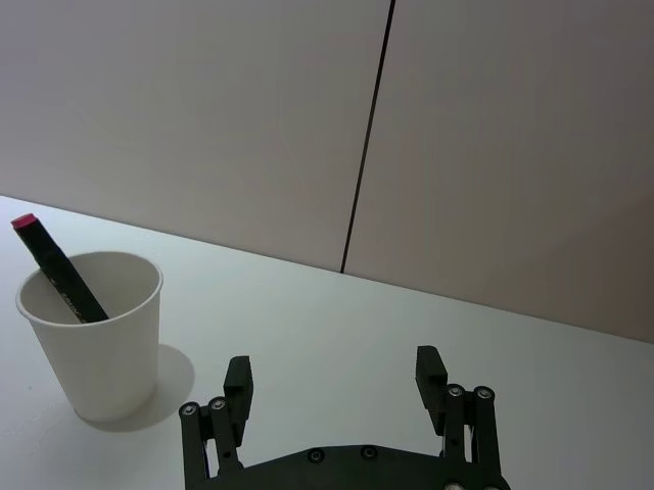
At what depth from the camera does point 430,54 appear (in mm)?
451

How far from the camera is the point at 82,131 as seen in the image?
56.7 cm

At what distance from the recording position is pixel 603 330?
585 millimetres

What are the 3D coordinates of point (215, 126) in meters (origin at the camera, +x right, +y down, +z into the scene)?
(-0.152, -0.159, 0.534)

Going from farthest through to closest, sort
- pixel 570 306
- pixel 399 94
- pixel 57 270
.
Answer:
pixel 570 306, pixel 399 94, pixel 57 270

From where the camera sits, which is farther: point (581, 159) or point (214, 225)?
point (214, 225)

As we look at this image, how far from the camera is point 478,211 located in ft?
1.740

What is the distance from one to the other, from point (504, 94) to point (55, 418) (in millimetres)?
559

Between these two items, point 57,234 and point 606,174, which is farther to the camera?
point 57,234

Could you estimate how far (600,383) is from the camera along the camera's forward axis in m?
0.514

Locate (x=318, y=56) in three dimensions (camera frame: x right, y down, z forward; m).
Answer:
(-0.013, -0.223, 0.471)

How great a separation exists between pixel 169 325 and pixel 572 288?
1.771 ft

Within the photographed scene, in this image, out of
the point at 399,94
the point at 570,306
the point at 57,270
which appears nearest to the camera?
the point at 57,270

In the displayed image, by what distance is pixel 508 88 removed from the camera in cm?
45.4

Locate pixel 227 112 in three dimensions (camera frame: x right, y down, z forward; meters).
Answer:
(-0.132, -0.173, 0.522)

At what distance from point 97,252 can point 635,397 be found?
25.16 inches

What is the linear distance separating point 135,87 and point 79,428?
41.0 cm

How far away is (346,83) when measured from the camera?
480mm

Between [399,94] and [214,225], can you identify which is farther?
[214,225]

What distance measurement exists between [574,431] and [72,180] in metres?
0.756

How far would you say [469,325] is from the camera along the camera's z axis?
558 millimetres

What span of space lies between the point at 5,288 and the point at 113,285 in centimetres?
21.1

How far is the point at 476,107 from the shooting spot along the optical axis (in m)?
0.470
